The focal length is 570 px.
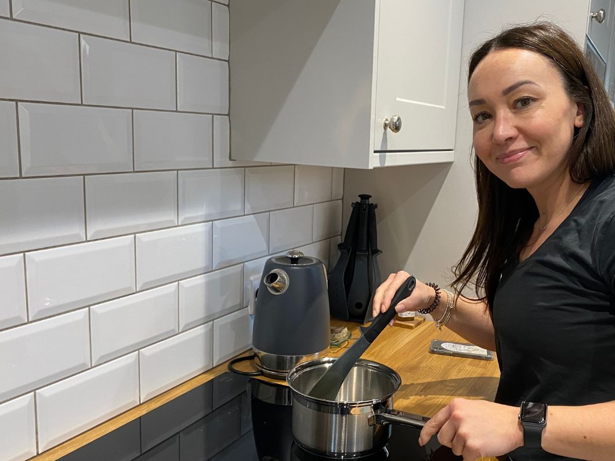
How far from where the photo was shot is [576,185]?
925 millimetres

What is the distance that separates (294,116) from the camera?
4.03 ft

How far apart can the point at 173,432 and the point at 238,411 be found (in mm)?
142

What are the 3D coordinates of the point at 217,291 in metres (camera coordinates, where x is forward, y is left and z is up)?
(1.33, 0.21, -0.14)

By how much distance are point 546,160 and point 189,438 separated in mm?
806

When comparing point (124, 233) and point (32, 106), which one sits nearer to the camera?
point (32, 106)

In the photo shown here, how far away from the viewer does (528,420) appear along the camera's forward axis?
773 millimetres

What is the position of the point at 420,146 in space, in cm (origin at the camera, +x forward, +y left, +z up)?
(139, -28, 21)

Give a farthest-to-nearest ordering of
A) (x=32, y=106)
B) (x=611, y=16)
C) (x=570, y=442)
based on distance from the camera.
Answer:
(x=611, y=16) > (x=32, y=106) > (x=570, y=442)

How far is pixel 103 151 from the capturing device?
3.37 feet

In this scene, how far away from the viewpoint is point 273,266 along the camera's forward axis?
1276 millimetres

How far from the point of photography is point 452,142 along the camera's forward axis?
1597 mm

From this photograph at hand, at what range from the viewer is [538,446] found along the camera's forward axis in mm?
772

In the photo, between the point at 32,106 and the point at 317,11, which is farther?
the point at 317,11

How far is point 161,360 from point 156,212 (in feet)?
1.02

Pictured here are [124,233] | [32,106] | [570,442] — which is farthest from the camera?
[124,233]

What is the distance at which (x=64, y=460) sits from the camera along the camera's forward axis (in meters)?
0.97

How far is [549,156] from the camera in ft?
2.96

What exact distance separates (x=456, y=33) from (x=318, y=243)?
71 centimetres

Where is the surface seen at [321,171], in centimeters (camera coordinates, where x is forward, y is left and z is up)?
(167, -4, 17)

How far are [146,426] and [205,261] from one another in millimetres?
367

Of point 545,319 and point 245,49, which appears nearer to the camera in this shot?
point 545,319

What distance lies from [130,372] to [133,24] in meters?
0.66
